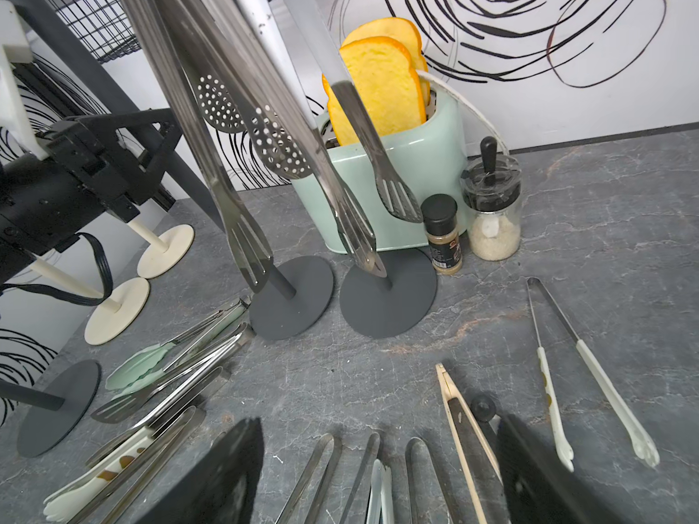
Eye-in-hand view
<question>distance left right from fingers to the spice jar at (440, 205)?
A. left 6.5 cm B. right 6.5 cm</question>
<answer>B</answer>
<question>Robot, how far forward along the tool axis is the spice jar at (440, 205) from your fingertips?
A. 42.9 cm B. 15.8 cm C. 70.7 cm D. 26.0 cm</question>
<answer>D</answer>
